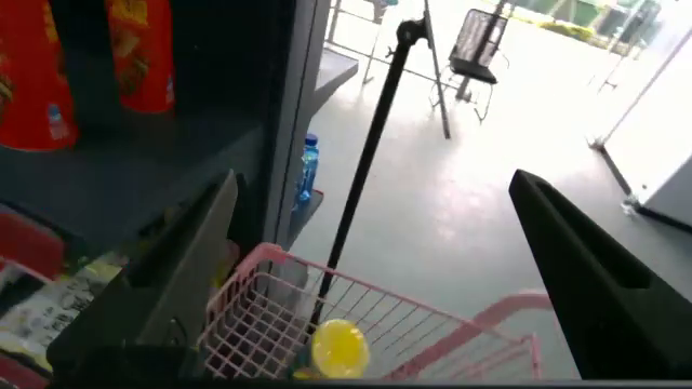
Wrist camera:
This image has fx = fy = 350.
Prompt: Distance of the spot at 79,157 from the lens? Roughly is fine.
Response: about 36 cm

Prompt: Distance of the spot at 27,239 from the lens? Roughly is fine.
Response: about 29 cm

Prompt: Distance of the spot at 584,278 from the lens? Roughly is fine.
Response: about 9 cm

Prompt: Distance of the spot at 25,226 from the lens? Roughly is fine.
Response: about 29 cm

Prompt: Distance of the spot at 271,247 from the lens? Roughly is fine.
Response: about 58 cm

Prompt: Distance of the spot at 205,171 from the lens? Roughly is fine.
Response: about 41 cm

